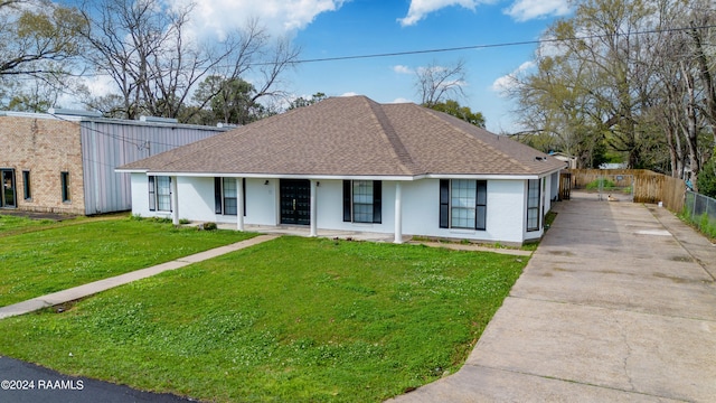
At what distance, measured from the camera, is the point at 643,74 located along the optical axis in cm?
2889

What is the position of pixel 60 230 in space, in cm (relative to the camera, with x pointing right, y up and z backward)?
(-1111, -107, -1730)

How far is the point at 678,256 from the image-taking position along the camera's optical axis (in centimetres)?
1285

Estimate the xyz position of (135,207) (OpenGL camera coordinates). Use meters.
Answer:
(-9.76, -0.27, -20.31)

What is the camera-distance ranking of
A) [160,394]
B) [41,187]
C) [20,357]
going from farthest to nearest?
[41,187] → [20,357] → [160,394]

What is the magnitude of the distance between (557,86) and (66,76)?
37.7 meters

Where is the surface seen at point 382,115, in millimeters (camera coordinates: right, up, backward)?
(1036, 3688, -19922)

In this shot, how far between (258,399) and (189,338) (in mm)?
2333

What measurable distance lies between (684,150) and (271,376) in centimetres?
3521

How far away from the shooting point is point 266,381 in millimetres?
5566

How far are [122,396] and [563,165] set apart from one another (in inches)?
909

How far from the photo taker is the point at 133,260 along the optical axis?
12227 mm

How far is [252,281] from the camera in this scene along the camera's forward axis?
1005 centimetres

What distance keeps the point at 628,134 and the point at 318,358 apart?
136 ft

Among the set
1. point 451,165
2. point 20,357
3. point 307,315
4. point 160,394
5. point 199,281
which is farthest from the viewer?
point 451,165

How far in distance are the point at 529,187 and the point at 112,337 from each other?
1232cm

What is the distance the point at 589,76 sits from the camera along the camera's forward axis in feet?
123

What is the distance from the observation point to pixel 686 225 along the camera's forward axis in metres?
18.7

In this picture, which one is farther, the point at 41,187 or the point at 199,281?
the point at 41,187

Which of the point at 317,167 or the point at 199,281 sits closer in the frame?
the point at 199,281

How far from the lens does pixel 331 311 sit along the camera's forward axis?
805cm

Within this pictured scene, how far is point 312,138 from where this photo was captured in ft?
59.7
